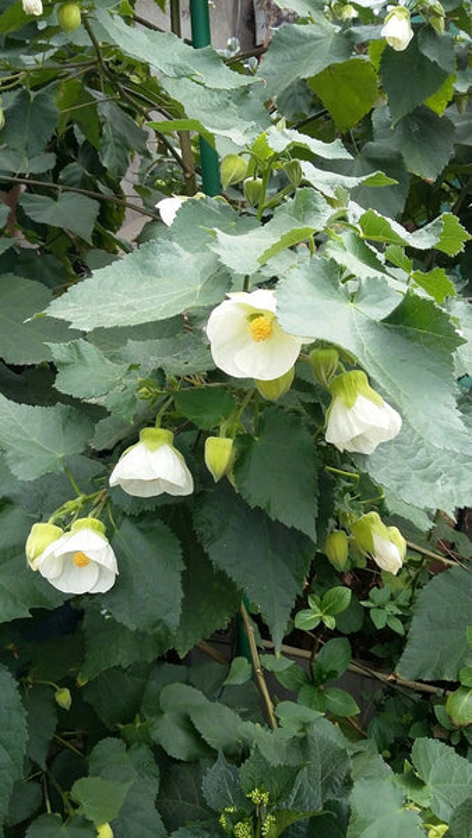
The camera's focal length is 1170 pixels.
### From where this photo was taken, how far away is the unopened bud located at (x=41, y=541)?
A. 337 mm B. 725 mm
B

### From where this photo was taken, how far away is the white abutilon flower located at (x=250, y=337)?
A. 1255 mm B. 673 mm
B

### From where this photo was taken, how far away is the green calyx located at (x=354, y=388)?
A. 666 mm B. 449 mm
A

### From where this photo was taken, how far away is the green leaf located at (x=381, y=341)?
A. 612 mm B. 141 mm C. 1277 mm D. 294 mm
A

### From where this photo was taken, how far away is point (x=393, y=341)?
A. 164 mm B. 317 mm C. 616 mm
C

### From where this photo was taken, how far away is point (x=314, y=414)?
A. 1194 mm B. 774 mm
B

### What is the depth value of point (x=240, y=525)?
A. 2304 mm B. 1327 mm C. 764 mm
C

